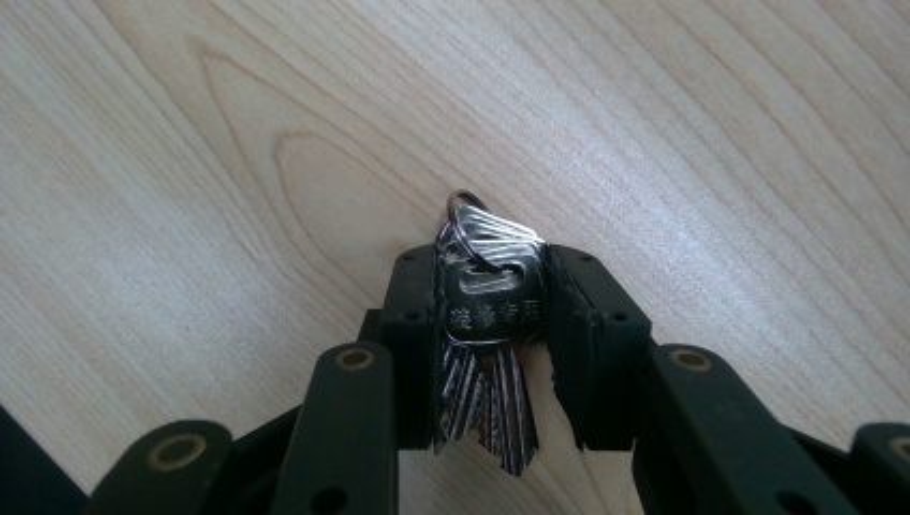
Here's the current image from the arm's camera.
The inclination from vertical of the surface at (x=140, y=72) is 90 deg.
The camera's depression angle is 87 deg.
